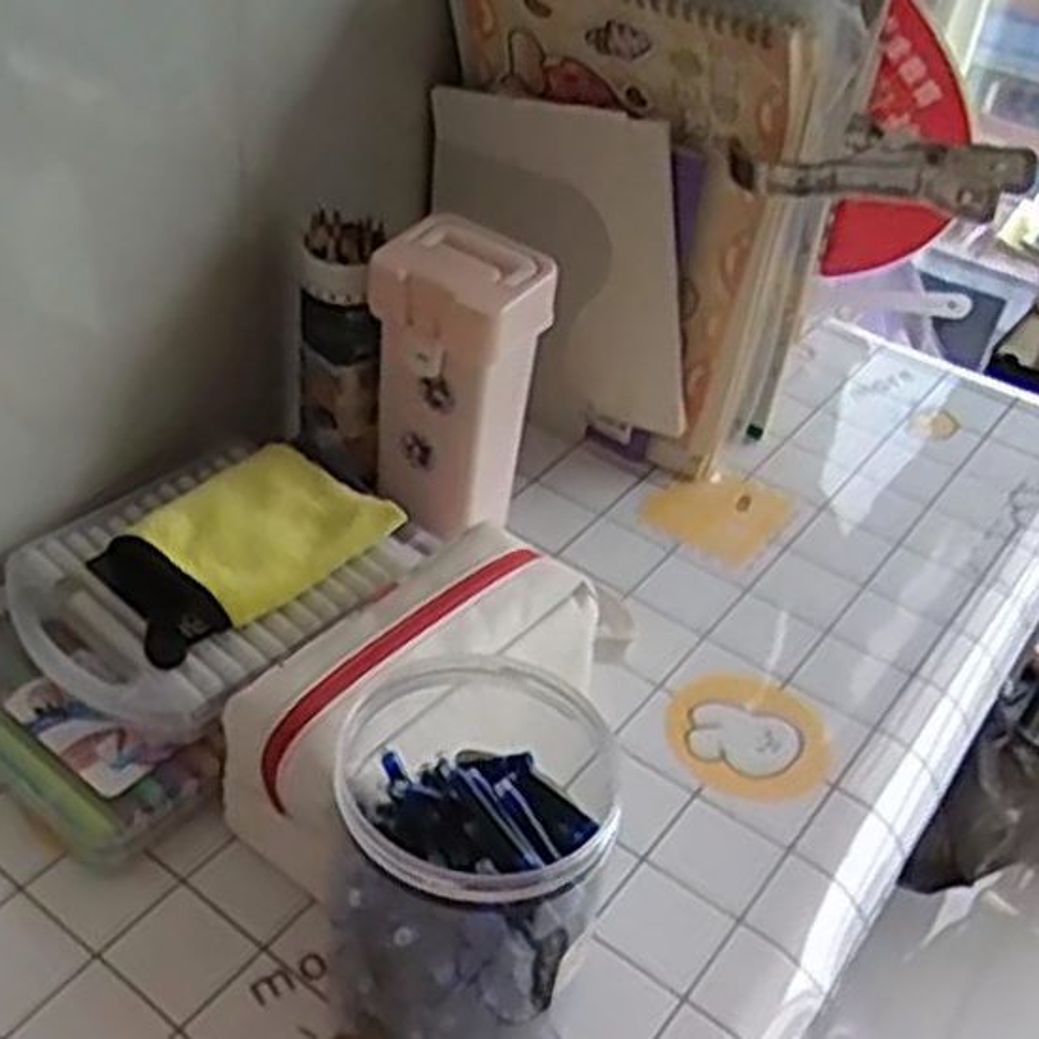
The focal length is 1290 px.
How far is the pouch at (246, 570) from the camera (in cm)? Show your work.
Opposite edges: (143, 650), (393, 501)
True size ~ 14.5 cm
Apparent size = sqrt((393 - 143)**2 + (650 - 501)**2) = 291 px
Depth = focal length * true size / apparent size = 1290 * 14.5 / 291 = 64.3 cm
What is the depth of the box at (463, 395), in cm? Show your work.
Opposite edges: (484, 226), (415, 525)
True size ~ 16.5 cm
Apparent size = sqrt((484 - 415)**2 + (525 - 226)**2) = 307 px
Depth = focal length * true size / apparent size = 1290 * 16.5 / 307 = 69.3 cm
